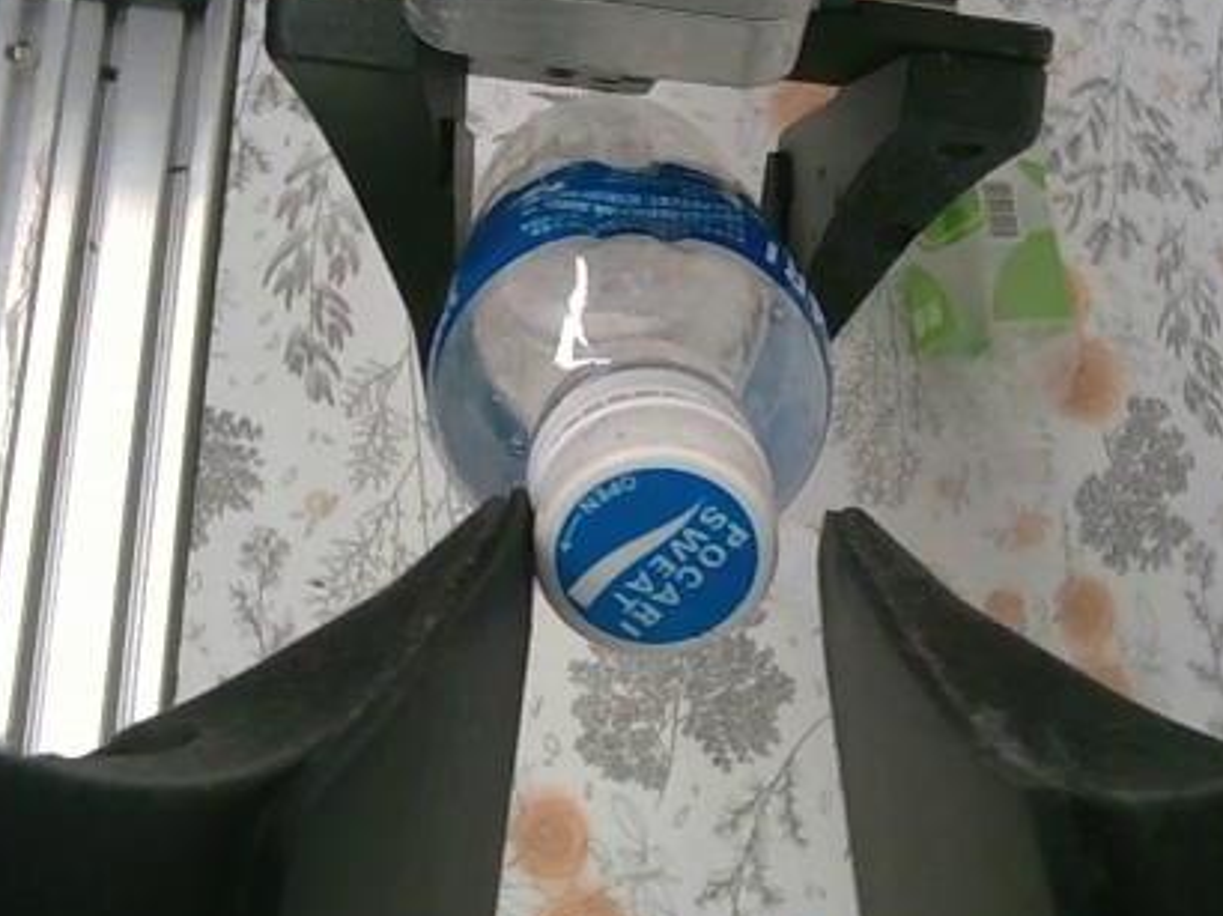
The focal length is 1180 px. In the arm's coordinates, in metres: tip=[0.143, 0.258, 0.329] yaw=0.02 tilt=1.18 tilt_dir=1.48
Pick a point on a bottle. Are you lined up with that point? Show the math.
Bottle: pixel (618, 335)
Going straight down, the gripper lands at: (675, 531)
Error right in the image: about -0.005 m
Error up in the image: about 0.029 m
Image right, in the arm's axes = (cos(yaw), sin(yaw)) = (cos(0.02), sin(0.02)) = (1.000, 0.020)
Image up, in the arm's axes = (-sin(yaw), cos(yaw)) = (-0.020, 1.000)
Move = error right * image right + error up * image up = -0.005 * (1.000, 0.020) + 0.029 * (-0.020, 1.000) = (-0.006, 0.029) m
New position = tip + move = (0.143, 0.258) + (-0.006, 0.029) = (0.137, 0.287) m
Distance to move = sqrt((-0.006)^2 + 0.029^2) = 0.030 m
Lined up (within 0.02 m)? 0.030 >= 0.02, so no
